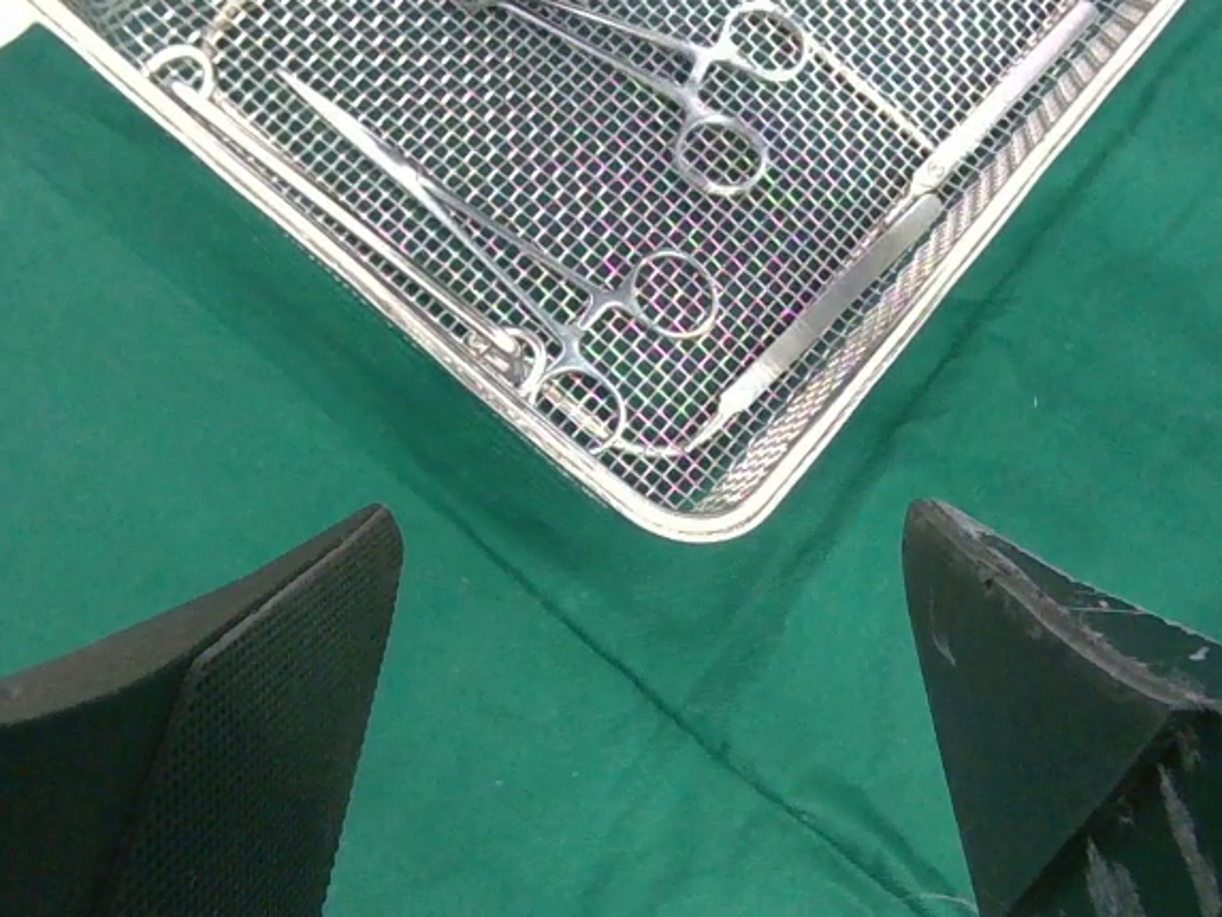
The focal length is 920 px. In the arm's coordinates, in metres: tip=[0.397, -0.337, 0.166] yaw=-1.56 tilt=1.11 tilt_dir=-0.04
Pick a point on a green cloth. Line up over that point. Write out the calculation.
Green cloth: at (73, 395)
Spot straight below the gripper: (602, 575)
Error right in the image ~ -0.160 m
Error up in the image ~ 0.052 m
Image right, in the arm's axes = (cos(yaw), sin(yaw)) = (cos(-1.56), sin(-1.56)) = (0.011, -1.000)
Image up, in the arm's axes = (-sin(yaw), cos(yaw)) = (1.000, 0.011)
Move = error right * image right + error up * image up = -0.160 * (0.011, -1.000) + 0.052 * (1.000, 0.011) = (0.050, 0.161) m
New position = tip + move = (0.397, -0.337) + (0.050, 0.161) = (0.447, -0.176) m
Distance to move = sqrt(0.050**2 + 0.161**2) = 0.169 m
Lined up before the move (within 0.02 m)? 0.169 >= 0.02, so no
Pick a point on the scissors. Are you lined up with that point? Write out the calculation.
Scissors: at (700, 122)
Spot straight below the gripper: (602, 575)
Error right in the image ~ 0.030 m
Error up in the image ~ 0.150 m
Image right, in the arm's axes = (cos(yaw), sin(yaw)) = (cos(-1.56), sin(-1.56)) = (0.011, -1.000)
Image up, in the arm's axes = (-sin(yaw), cos(yaw)) = (1.000, 0.011)
Move = error right * image right + error up * image up = 0.030 * (0.011, -1.000) + 0.150 * (1.000, 0.011) = (0.150, -0.028) m
New position = tip + move = (0.397, -0.337) + (0.150, -0.028) = (0.547, -0.365) m
Distance to move = sqrt(0.150**2 + (-0.028)**2) = 0.153 m
Lined up (within 0.02 m)? 0.153 >= 0.02, so no
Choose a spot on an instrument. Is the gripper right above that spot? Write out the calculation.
Instrument: at (657, 271)
Spot straight below the gripper: (602, 575)
Error right in the image ~ 0.016 m
Error up in the image ~ 0.097 m
Image right, in the arm's axes = (cos(yaw), sin(yaw)) = (cos(-1.56), sin(-1.56)) = (0.011, -1.000)
Image up, in the arm's axes = (-sin(yaw), cos(yaw)) = (1.000, 0.011)
Move = error right * image right + error up * image up = 0.016 * (0.011, -1.000) + 0.097 * (1.000, 0.011) = (0.097, -0.015) m
New position = tip + move = (0.397, -0.337) + (0.097, -0.015) = (0.494, -0.352) m
Distance to move = sqrt(0.097**2 + (-0.015)**2) = 0.098 m
Lined up (within 0.02 m)? 0.098 >= 0.02, so no
